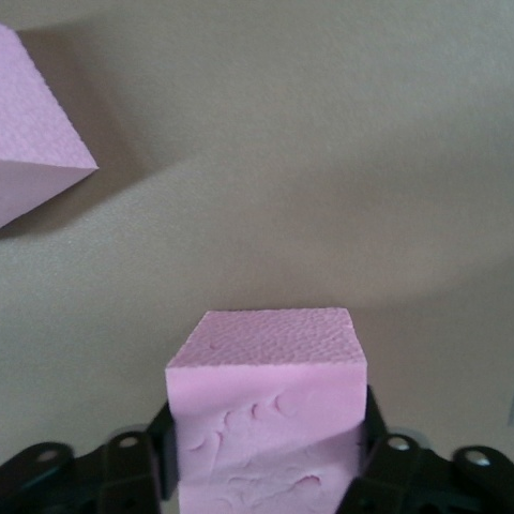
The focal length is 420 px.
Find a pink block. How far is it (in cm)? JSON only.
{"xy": [267, 384], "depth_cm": 12.0}
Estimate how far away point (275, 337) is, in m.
0.14
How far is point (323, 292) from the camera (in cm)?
17.7
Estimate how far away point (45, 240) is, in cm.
17.3
